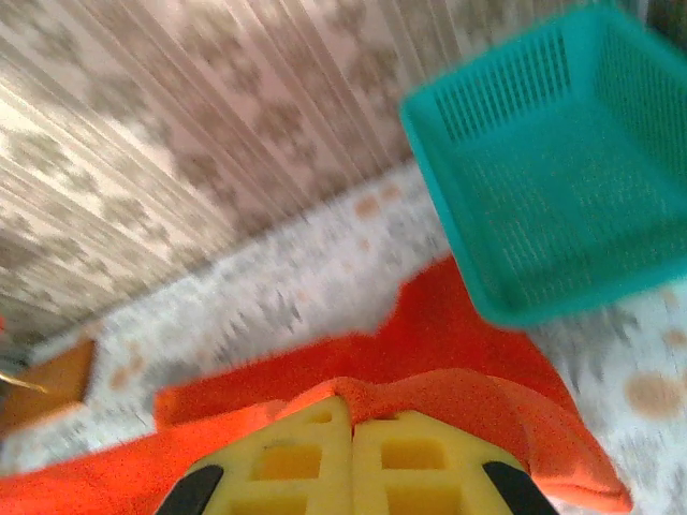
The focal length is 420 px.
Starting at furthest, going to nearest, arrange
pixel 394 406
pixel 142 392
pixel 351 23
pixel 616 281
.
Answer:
pixel 142 392 > pixel 351 23 > pixel 616 281 > pixel 394 406

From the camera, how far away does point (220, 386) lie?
577 millimetres

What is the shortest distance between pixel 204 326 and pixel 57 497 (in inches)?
13.67

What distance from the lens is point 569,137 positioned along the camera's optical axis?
1.712 ft

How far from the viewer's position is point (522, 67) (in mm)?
521

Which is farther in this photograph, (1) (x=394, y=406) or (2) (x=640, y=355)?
(2) (x=640, y=355)

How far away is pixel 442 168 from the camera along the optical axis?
1.702 ft

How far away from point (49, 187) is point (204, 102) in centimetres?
26.3

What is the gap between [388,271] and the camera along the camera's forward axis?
0.556 meters

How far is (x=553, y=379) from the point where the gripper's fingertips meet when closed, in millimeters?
361

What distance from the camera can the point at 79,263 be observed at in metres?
0.707

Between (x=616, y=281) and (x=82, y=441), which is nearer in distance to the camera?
(x=616, y=281)

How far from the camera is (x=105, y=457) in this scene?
1.075ft

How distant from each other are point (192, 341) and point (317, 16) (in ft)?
1.615

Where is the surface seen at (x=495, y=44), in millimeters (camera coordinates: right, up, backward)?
(186, 266, -520)

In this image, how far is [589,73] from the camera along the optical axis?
1.705 feet

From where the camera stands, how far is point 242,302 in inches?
25.63

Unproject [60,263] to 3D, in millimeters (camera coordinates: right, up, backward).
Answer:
(-483, -10, -700)

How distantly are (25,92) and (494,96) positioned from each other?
566mm

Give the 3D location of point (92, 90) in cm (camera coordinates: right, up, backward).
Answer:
(-29.7, 19.5, -48.5)

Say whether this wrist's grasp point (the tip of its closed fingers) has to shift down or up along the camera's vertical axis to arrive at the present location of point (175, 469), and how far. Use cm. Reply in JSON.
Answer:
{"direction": "down", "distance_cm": 12.7}

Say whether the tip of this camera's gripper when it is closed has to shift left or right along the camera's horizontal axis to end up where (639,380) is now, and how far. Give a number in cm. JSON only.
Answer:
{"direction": "right", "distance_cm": 26.2}

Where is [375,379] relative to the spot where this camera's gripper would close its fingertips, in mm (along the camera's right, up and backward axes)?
(31, -102, -379)

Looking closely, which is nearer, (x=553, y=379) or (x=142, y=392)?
(x=553, y=379)

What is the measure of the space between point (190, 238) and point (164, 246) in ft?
0.156

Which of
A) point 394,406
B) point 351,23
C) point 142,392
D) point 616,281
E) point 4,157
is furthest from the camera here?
point 142,392

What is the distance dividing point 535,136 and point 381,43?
0.232 meters
